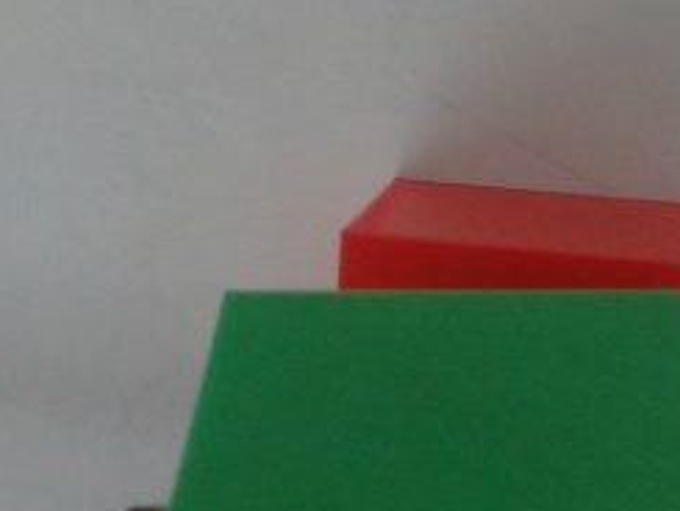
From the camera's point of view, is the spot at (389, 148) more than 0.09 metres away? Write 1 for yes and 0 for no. 1
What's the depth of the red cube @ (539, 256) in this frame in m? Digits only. 0.157
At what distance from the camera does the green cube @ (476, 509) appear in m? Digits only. 0.100
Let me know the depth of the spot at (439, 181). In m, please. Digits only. 0.199
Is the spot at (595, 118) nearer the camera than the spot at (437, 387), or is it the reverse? spot at (437, 387)
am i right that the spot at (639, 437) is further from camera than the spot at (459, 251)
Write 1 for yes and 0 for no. 0
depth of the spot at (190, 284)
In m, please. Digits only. 0.209
